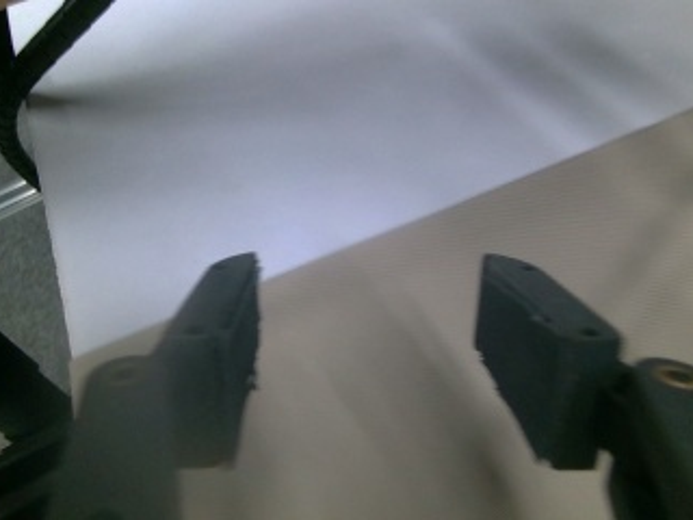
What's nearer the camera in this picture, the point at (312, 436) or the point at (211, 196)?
the point at (312, 436)

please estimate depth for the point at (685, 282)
14.1 centimetres

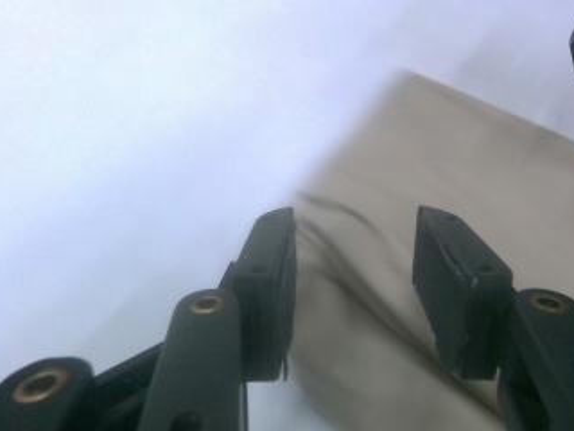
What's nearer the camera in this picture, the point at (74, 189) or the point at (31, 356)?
the point at (31, 356)

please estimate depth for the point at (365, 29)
25.8 centimetres

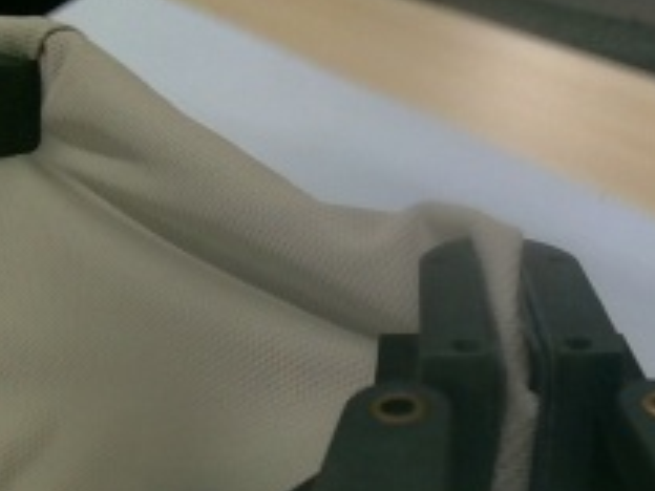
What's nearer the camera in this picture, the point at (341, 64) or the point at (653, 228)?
the point at (653, 228)

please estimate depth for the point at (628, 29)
138.6 centimetres

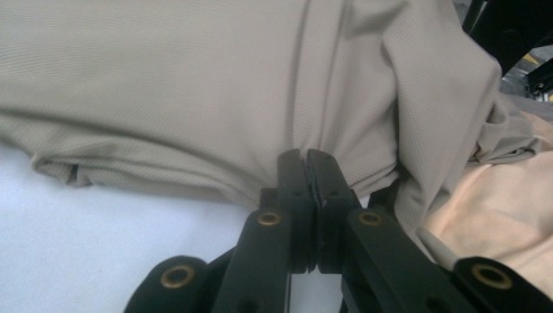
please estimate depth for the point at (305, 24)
14.8 centimetres

